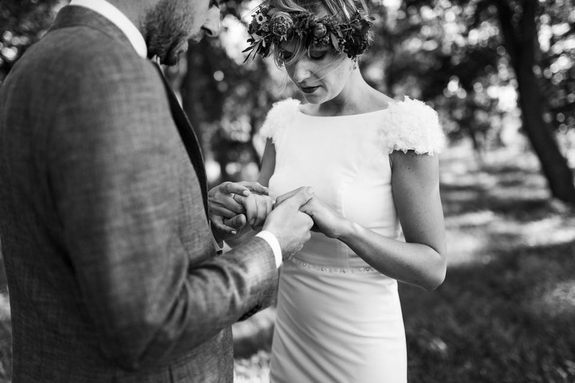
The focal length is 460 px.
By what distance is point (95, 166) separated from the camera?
102 cm

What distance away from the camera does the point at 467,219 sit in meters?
10.2

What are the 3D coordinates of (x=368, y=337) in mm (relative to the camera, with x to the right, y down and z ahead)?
(395, 713, 2236)

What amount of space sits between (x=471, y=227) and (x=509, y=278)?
329cm

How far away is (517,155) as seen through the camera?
77.8 feet

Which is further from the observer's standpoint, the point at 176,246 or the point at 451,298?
the point at 451,298

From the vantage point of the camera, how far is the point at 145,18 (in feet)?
4.39

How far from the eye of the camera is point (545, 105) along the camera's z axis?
30.2ft

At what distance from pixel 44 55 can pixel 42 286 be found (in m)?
0.64

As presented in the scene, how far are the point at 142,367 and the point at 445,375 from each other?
3.52m

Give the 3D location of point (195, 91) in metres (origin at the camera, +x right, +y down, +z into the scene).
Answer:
(-1.93, -2.10, 9.65)

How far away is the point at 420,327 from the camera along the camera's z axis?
4.93 metres

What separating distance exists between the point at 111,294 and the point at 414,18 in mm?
14221

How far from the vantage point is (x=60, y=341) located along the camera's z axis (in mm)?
1317

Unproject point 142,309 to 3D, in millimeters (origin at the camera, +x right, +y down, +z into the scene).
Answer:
(-332, 271, 1053)

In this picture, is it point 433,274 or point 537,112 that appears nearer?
point 433,274

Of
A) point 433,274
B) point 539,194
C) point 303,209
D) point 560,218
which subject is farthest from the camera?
point 539,194

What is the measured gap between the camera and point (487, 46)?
1163 cm

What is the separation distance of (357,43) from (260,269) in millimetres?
1351

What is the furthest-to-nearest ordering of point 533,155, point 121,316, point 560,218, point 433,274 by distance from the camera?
1. point 533,155
2. point 560,218
3. point 433,274
4. point 121,316

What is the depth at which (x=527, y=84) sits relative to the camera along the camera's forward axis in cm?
878

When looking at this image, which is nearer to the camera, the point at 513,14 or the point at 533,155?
the point at 513,14

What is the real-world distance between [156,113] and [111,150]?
15cm
